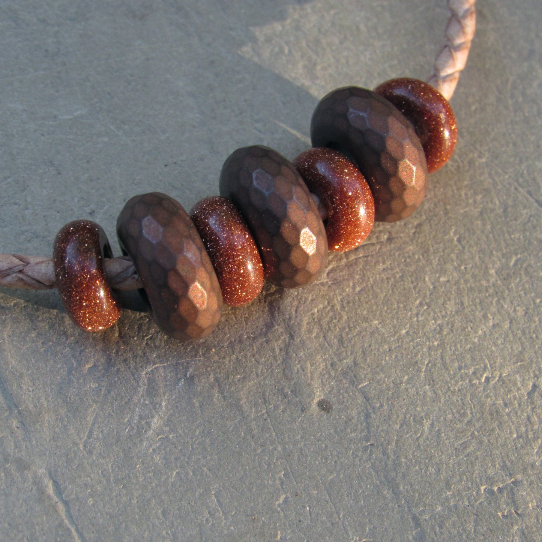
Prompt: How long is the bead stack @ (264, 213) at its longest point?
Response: 2.2 in

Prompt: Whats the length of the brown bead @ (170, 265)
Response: 0.7 in

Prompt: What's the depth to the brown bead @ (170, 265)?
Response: 4.0 in

